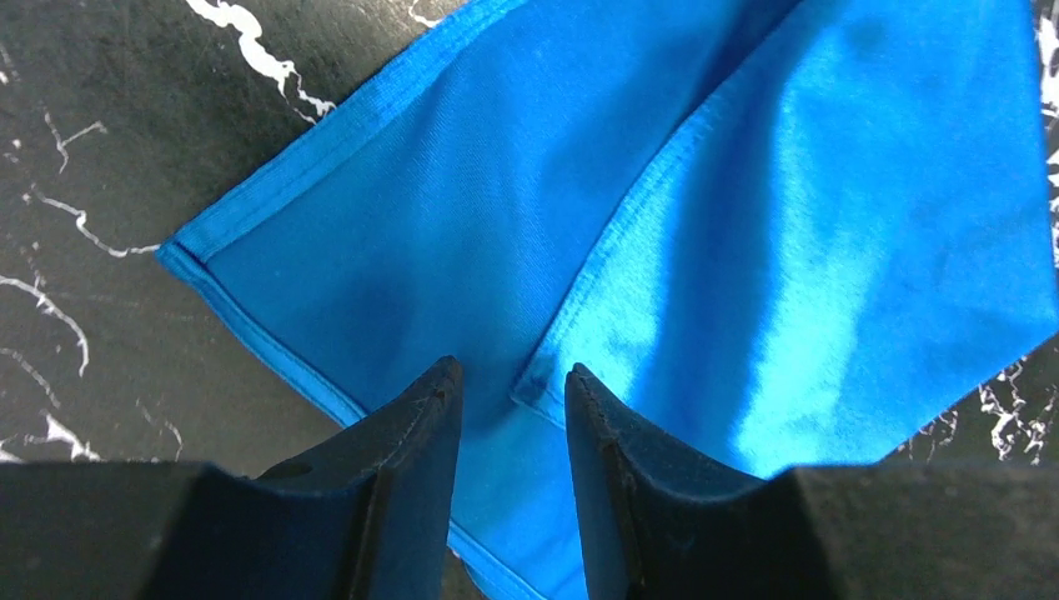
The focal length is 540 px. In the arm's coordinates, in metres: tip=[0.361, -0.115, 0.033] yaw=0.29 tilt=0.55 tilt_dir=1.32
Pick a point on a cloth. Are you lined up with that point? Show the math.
Cloth: pixel (693, 194)
Spot straight below the gripper: (498, 347)
Gap right in the picture ~ 0.057 m
Gap up in the picture ~ 0.043 m
Picture right, in the arm's axes = (cos(yaw), sin(yaw)) = (cos(0.29), sin(0.29)) = (0.958, 0.286)
Picture up, in the arm's axes = (-sin(yaw), cos(yaw)) = (-0.286, 0.958)
Move = gap right * picture right + gap up * picture up = 0.057 * (0.958, 0.286) + 0.043 * (-0.286, 0.958) = (0.042, 0.057) m
New position = tip + move = (0.361, -0.115) + (0.042, 0.057) = (0.403, -0.058) m
Length of the move = sqrt(0.042**2 + 0.057**2) = 0.071 m
Lined up (within 0.02 m)? 0.071 >= 0.02, so no
